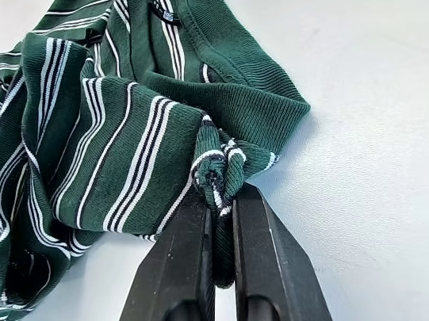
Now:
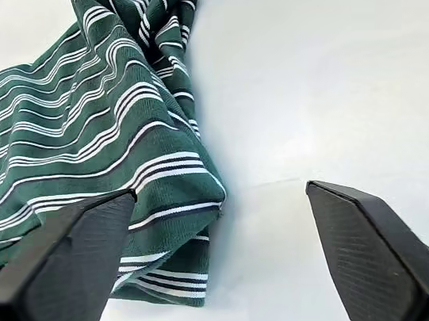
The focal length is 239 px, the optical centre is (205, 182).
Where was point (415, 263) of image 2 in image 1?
on the gripper
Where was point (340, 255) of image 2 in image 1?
on the gripper
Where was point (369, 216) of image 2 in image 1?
on the gripper
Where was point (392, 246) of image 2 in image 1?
on the gripper
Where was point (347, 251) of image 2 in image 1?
on the gripper
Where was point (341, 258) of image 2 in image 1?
on the gripper
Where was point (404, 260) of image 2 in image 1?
on the gripper
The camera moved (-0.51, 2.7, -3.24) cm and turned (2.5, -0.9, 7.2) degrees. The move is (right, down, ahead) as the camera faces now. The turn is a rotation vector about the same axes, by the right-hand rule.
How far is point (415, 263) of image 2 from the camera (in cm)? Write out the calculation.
In image 1: it moves with the camera, so can't triangulate
Estimated depth ≈ 5.2 cm
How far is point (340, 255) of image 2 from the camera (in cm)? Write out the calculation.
In image 1: it moves with the camera, so can't triangulate
Estimated depth ≈ 7.6 cm
